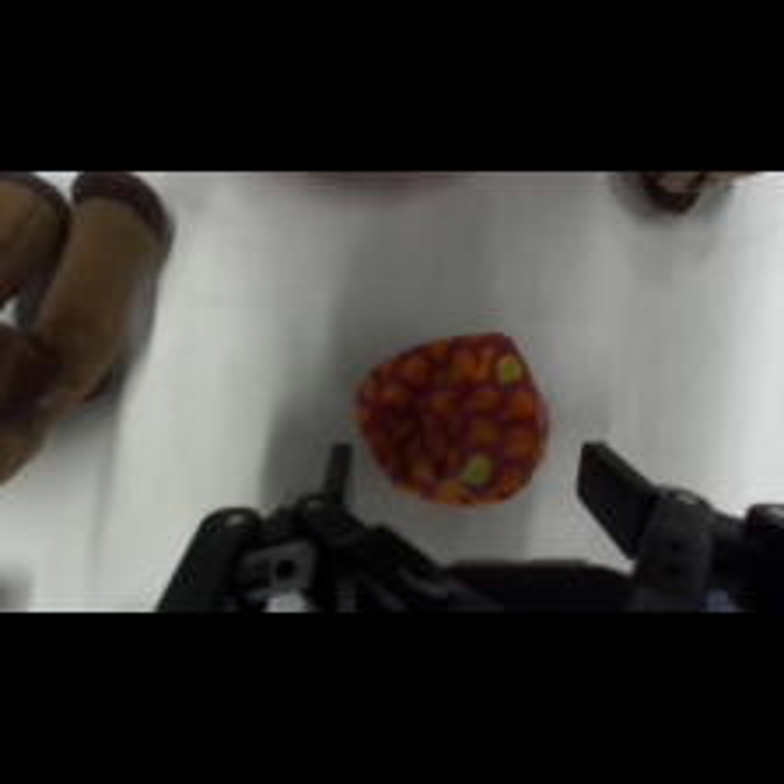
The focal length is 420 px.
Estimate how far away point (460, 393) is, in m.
0.15
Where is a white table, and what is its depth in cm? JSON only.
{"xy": [264, 351], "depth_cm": 19.0}
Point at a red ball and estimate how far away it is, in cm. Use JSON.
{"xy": [456, 421], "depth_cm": 15.1}
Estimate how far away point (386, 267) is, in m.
0.19
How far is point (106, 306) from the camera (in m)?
0.15
